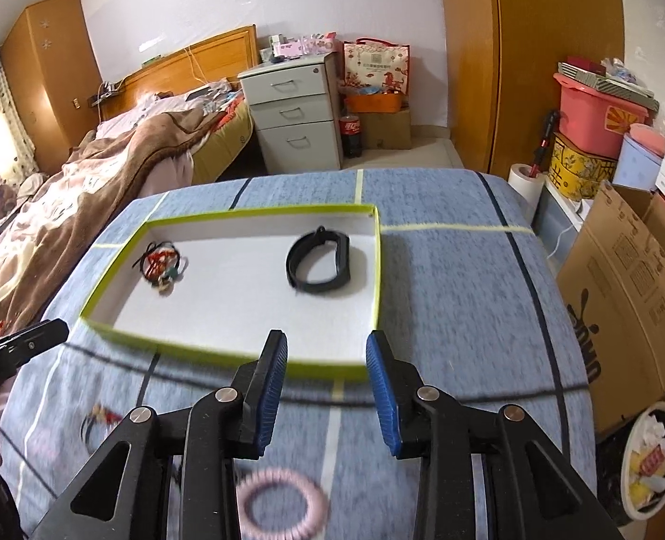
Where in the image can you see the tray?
(376,280)

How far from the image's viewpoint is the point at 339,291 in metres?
0.23

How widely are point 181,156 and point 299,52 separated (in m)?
0.86

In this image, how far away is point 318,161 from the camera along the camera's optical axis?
136.2 cm

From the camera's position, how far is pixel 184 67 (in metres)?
1.31

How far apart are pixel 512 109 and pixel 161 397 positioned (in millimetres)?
1076

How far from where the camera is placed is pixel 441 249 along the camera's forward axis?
0.25 metres

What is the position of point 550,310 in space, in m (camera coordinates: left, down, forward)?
(-0.176, 0.033, 0.185)

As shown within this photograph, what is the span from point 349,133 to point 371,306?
135.2cm

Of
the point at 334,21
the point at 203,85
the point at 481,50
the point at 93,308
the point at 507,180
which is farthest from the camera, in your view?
the point at 203,85

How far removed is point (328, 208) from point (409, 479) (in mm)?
225

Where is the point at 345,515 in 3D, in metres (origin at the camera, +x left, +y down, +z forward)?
(-0.009, 0.138, 0.120)

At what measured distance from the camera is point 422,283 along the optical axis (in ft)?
0.74

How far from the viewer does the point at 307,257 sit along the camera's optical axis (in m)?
0.26

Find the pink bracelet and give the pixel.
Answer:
[283, 508]

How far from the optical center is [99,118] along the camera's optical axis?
1501 mm

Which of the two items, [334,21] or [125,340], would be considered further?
[334,21]

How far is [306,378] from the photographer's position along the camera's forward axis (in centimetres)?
18.3

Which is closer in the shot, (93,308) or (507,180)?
(93,308)
